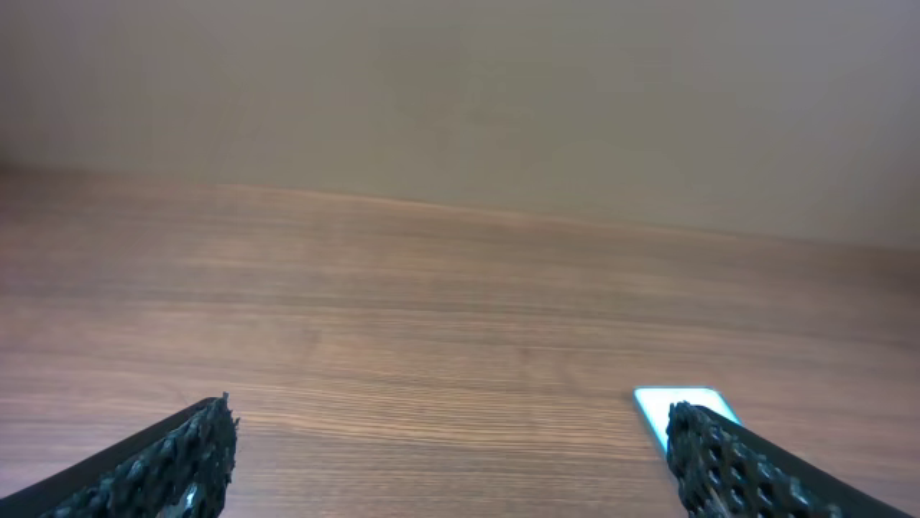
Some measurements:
[request] The gripper must shift which way to line up with the phone at <656, 397>, left or right?
[reply] right
[request] Give me the depth of the phone at <656, 397>. Use millimeters. Just the number.
[reply] 349
